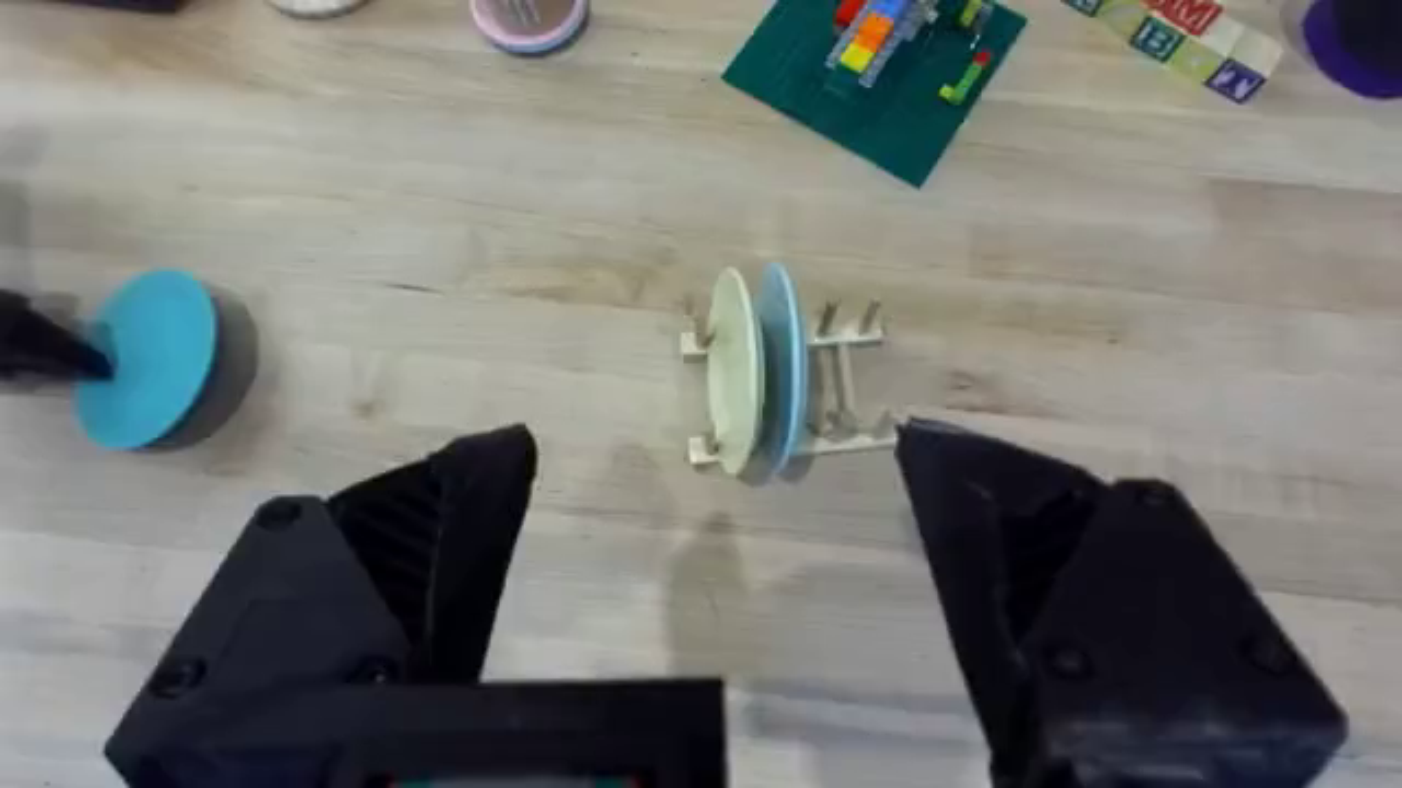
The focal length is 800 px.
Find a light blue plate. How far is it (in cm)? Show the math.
Pixel: (154, 329)
Edge pixels: (130, 448), (166, 272)
Apparent span = sqrt((166 - 130)^2 + (448 - 272)^2) = 180 px
True span: about 11.4 cm
Depth = focal length * true span / apparent span = 800 * 11.4 / 180 = 50.7 cm
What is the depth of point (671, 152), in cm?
55.2
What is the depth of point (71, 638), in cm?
47.1
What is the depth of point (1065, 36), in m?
0.575
